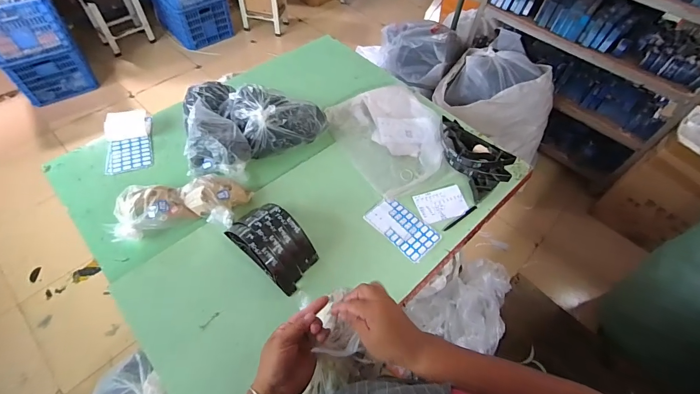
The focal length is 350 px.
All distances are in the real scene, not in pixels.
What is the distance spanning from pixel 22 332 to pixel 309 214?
137.3 cm

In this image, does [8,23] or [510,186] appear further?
[8,23]

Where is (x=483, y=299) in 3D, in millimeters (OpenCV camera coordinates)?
(410, 314, 1071)

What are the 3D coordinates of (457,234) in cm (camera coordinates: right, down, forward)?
(30.9, 10.9, 100.2)

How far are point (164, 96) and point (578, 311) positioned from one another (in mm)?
2789

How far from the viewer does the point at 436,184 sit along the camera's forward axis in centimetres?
110.6

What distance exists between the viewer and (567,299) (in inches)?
69.34

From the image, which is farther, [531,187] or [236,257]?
[531,187]

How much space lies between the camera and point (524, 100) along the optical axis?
5.722 ft

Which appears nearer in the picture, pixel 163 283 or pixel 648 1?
pixel 163 283

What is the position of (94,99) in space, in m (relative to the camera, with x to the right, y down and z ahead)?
(-1.691, -0.646, 2.316)

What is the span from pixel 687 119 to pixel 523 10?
0.88 meters

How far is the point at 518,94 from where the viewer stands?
1729 millimetres

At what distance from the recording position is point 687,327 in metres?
1.13

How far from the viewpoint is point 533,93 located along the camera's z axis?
172.2 centimetres

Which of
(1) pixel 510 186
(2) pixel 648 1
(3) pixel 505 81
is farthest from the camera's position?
(3) pixel 505 81

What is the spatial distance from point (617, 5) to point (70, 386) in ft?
9.15

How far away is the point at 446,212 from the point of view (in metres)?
1.05

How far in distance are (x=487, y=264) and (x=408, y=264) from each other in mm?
301

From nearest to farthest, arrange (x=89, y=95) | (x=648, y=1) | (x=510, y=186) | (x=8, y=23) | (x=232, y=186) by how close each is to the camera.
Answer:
(x=232, y=186)
(x=510, y=186)
(x=648, y=1)
(x=8, y=23)
(x=89, y=95)

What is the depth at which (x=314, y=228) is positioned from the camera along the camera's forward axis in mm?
1000

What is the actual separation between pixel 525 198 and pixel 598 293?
65.1cm

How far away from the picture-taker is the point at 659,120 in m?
1.59
